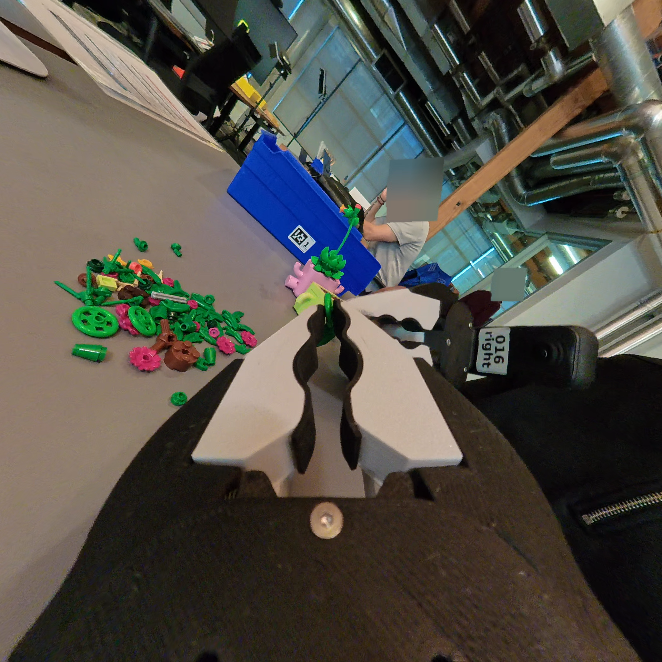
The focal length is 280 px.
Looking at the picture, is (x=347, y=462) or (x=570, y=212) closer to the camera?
(x=347, y=462)

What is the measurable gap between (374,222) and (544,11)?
2062mm

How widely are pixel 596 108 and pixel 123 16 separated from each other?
3.783 metres

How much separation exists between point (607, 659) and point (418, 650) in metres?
0.027

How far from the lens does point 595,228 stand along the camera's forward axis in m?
2.908

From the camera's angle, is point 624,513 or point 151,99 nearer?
point 624,513

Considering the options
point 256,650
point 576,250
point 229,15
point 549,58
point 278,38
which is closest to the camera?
point 256,650

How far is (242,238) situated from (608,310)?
11.887ft

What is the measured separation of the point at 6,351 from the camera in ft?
0.355

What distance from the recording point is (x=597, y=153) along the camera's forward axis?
2147 millimetres

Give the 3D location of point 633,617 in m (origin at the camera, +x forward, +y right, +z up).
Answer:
(0.173, 0.188, -0.178)

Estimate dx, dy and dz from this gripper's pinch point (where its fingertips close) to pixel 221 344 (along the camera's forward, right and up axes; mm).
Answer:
(45, -78, -24)

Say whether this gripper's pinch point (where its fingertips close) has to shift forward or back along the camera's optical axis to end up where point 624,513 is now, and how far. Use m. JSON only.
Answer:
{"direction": "forward", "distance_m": 0.053}

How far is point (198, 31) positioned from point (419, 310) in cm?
639.1

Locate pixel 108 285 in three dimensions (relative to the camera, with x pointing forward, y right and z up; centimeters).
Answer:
(15.6, -12.5, 2.6)

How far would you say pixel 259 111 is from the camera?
129.56 inches

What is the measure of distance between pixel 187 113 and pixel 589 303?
3517mm

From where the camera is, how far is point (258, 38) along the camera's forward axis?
4.409 metres

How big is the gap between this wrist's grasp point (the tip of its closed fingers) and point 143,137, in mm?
360

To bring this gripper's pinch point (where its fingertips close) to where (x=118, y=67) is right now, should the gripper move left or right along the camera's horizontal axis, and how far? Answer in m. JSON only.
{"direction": "left", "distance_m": 0.322}

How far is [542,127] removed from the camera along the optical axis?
2346mm

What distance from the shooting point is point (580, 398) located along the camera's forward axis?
29.0 cm

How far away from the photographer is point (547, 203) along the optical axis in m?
3.780

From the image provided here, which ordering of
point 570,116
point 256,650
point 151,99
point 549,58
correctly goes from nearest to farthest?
point 256,650 → point 151,99 → point 549,58 → point 570,116

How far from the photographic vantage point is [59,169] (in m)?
0.192

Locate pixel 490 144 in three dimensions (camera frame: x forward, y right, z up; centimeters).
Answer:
(356.9, 204.5, 239.1)
